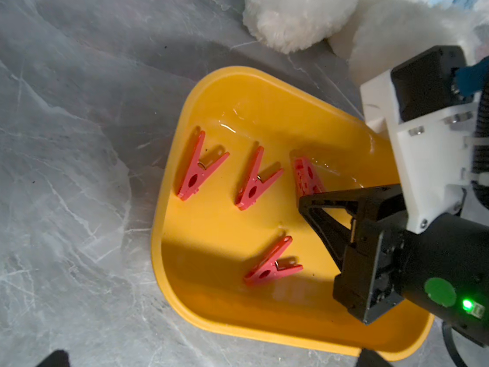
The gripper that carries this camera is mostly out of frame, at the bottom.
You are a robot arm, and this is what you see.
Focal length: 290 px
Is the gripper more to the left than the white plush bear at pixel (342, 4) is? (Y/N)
Y
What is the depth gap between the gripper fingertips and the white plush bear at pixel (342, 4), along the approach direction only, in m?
0.225 m
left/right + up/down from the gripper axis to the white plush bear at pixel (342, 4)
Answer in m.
0.103 m to the right and 0.113 m up
